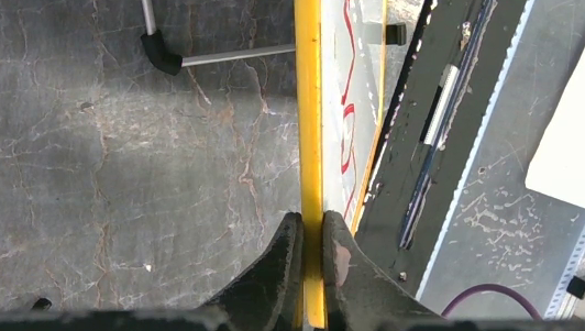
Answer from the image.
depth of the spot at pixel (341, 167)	16.1 centimeters
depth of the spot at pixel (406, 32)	32.0 centimeters
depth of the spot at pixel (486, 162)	46.5 centimeters
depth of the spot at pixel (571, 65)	49.1 centimeters
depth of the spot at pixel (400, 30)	31.2 centimeters
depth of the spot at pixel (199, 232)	31.2 centimeters
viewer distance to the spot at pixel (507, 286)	59.2 centimeters
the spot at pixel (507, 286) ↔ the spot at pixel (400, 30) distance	42.4 centimeters
